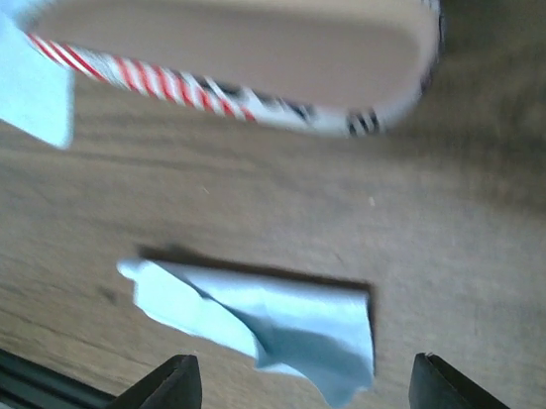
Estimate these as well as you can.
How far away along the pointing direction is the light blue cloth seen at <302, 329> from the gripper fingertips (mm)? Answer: 81 mm
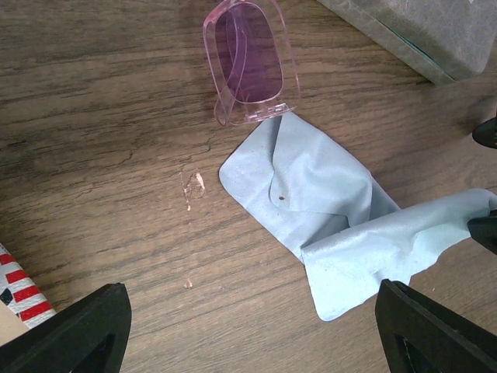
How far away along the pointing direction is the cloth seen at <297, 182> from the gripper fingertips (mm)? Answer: 116 mm
